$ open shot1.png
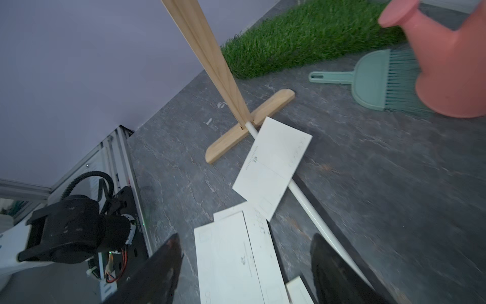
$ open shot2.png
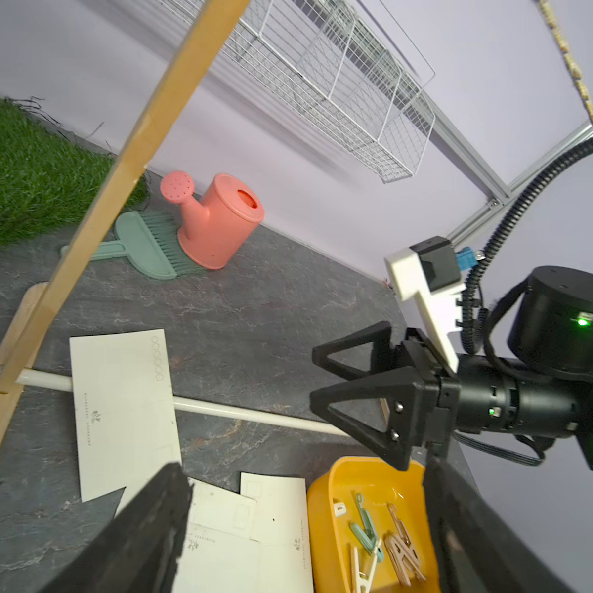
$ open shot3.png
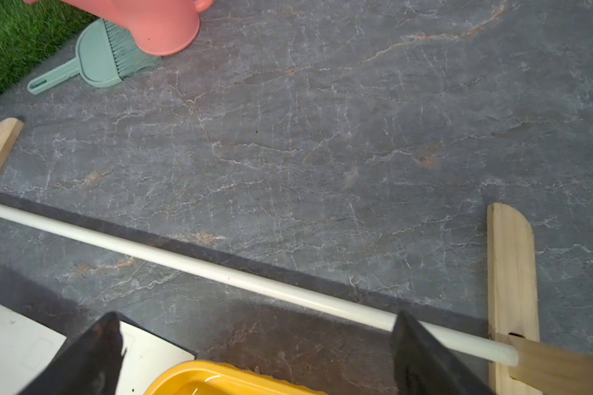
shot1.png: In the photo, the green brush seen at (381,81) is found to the right of the gripper.
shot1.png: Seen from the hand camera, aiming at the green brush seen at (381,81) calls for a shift up.
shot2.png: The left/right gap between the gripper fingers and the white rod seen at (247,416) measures 0.070 m to the left.
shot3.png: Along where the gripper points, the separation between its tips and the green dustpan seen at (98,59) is 0.383 m.
